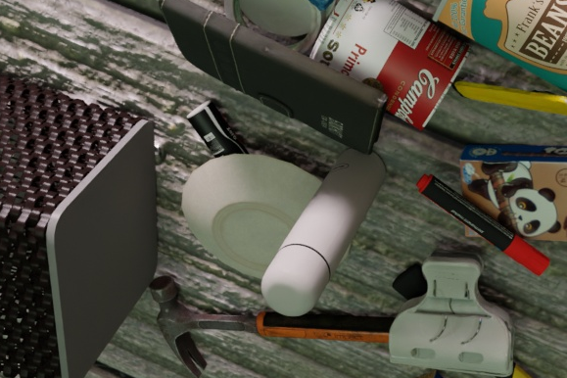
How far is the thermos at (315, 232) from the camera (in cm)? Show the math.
Edges: (372, 152), (278, 312)
Physical size across the view ≈ 17.1 cm
Apparent size = √((372 - 278)² + (312 - 152)²) = 186 px
Focal length ≈ 900 px
Depth = focal length · physical size / apparent size = 900 · 17.1 / 186 = 82.7 cm
